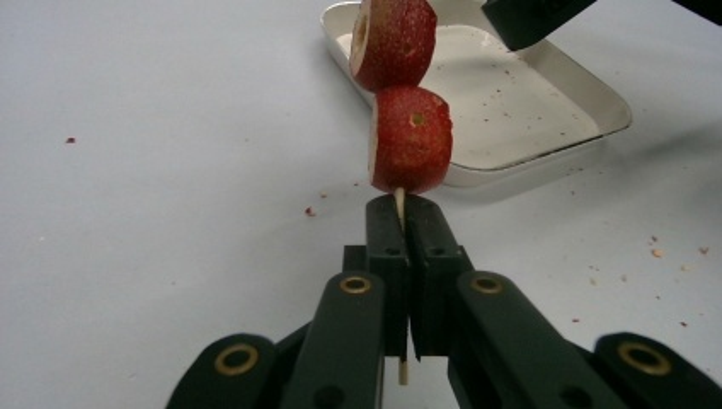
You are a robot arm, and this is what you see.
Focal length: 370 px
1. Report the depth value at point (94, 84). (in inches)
Roughly 6.8 inches.
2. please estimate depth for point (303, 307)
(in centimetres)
That's 12.4 centimetres.
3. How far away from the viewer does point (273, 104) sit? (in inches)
Approximately 7.3 inches.
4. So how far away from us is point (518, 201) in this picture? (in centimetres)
It's 17.5 centimetres away.
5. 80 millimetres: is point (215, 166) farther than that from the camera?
yes
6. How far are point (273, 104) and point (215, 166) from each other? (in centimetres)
About 4.9 centimetres apart.
